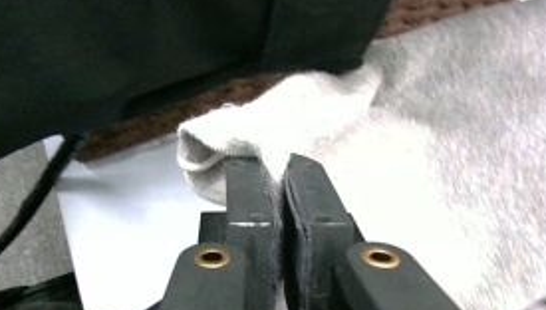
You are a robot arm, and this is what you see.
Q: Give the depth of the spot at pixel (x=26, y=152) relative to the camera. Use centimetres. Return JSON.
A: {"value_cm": 108.9}
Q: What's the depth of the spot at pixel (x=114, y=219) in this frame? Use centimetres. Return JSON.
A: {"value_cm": 26.2}
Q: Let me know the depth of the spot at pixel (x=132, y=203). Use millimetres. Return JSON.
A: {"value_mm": 271}
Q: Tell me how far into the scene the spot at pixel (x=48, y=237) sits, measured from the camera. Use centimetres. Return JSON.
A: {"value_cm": 97.1}
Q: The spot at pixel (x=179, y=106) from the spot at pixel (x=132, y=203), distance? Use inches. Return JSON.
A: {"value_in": 2.8}
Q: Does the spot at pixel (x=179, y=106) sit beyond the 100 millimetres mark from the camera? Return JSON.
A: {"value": true}
